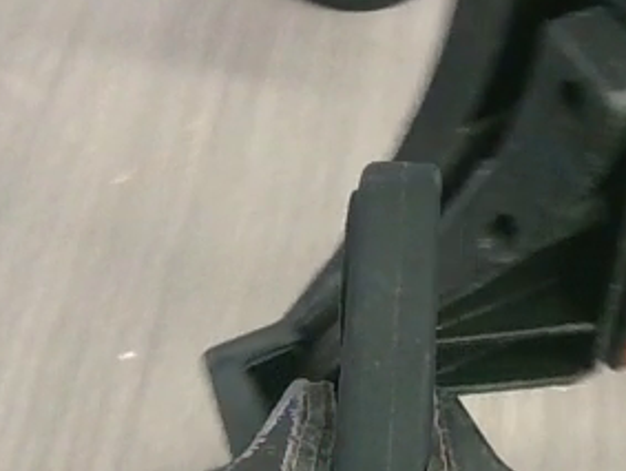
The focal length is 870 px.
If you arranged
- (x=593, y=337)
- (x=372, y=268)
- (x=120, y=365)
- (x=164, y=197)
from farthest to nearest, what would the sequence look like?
(x=164, y=197), (x=120, y=365), (x=593, y=337), (x=372, y=268)

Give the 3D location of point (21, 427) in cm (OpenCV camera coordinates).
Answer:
(-12.6, 8.4, 38.2)

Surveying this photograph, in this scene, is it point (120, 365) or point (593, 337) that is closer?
point (593, 337)

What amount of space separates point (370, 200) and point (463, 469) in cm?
4.1

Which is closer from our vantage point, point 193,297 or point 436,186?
point 436,186

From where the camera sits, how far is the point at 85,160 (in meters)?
0.451

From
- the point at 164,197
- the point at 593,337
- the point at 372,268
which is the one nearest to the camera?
the point at 372,268

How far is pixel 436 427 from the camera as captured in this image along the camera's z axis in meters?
0.114

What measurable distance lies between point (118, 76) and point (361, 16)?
0.453ft

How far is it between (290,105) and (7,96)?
146 mm

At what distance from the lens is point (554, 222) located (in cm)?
15.8

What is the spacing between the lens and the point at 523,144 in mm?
162

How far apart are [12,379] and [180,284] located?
0.278 ft

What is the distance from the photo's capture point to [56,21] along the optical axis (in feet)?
1.632

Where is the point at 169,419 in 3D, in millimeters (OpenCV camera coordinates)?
(-63, 81, 383)

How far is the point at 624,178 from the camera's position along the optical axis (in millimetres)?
154

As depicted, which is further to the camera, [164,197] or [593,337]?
[164,197]

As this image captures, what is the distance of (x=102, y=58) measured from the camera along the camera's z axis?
0.484 metres

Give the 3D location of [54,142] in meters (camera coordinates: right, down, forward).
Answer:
(-0.130, -0.046, 0.457)

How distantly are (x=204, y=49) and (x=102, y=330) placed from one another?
0.171 m

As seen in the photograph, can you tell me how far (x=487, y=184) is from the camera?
172 mm

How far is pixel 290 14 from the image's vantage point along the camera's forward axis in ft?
1.644

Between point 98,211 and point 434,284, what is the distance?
342 mm
